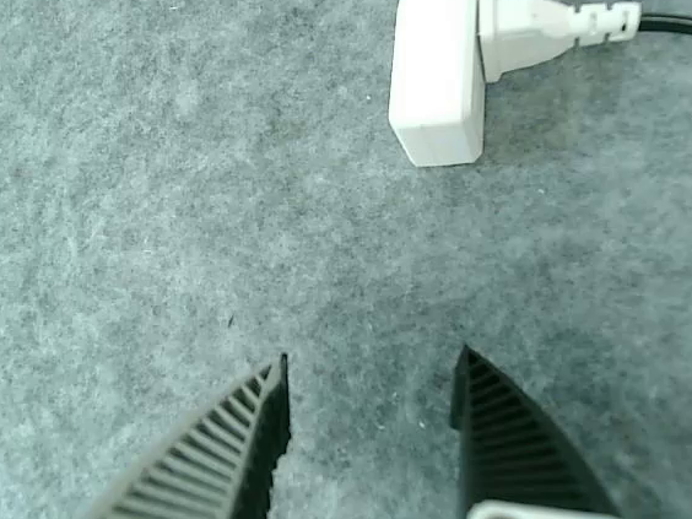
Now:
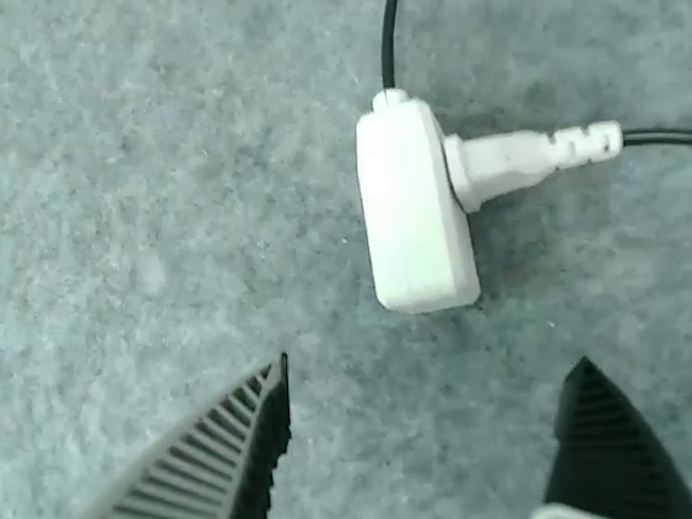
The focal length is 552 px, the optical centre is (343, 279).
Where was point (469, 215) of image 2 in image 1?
[487, 84]
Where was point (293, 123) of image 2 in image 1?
out of view
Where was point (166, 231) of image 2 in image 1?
[207, 72]
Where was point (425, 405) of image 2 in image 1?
[409, 251]
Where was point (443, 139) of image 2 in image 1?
out of view
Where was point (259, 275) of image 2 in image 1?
[283, 120]
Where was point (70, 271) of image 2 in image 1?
[109, 96]
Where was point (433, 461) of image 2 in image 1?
[405, 303]
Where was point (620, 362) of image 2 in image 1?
[598, 233]
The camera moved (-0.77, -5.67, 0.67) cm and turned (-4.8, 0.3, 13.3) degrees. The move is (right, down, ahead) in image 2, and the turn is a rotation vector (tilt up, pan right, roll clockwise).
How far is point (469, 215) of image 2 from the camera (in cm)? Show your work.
Same point in image 1: (487, 84)
Lens distortion: small
Without the rotation = (487, 84) rotated by (4.8, -0.3, -13.3) degrees = (433, 2)
Disparity in y = 2 − 215 = -213 px
Pixels from centre = 2 − 279 = -277 px
Depth = (focal length × move down − pixels from centre × move ahead) / disparity = (552 × (-5.67) − (-277) × 0.67) / (-213) = (-3129.84 − (-185.59)) / (-213) = -2944.25 / (-213) = 13.8 cm
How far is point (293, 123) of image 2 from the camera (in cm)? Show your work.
Same point in image 1: out of view, so can't triangulate
Depth ≈ 16.1 cm
